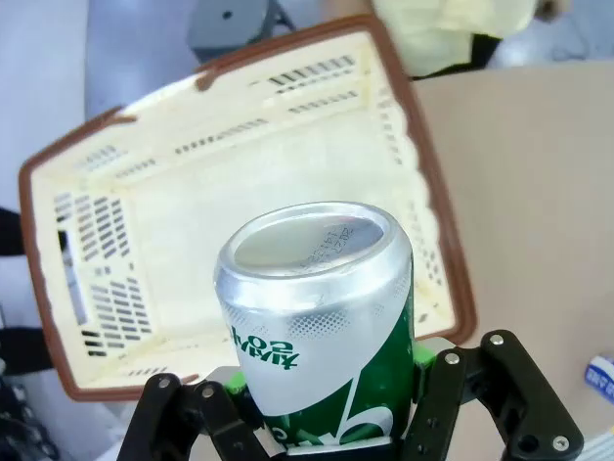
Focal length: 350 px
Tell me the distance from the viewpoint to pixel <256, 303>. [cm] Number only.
8

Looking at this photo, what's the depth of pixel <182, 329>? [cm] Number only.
47

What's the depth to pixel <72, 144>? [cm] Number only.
28

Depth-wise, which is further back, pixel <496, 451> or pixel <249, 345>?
pixel <496, 451>

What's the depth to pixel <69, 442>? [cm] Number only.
158

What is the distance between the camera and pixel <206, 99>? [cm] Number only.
28

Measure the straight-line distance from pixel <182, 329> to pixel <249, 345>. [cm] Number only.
43

